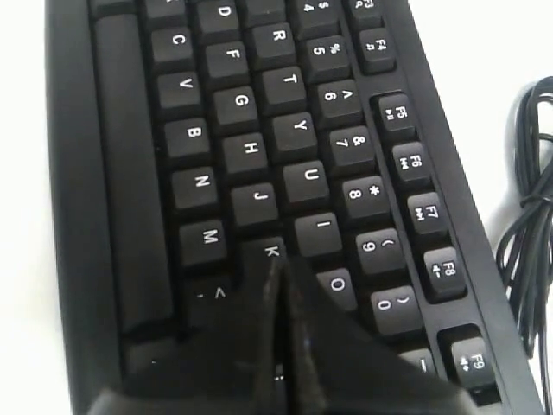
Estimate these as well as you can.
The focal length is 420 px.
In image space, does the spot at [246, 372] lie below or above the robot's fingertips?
below

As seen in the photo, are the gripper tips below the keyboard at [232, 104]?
yes

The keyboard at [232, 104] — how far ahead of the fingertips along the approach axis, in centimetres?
5.8 cm

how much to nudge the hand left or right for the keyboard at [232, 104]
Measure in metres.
left by 0.017 m

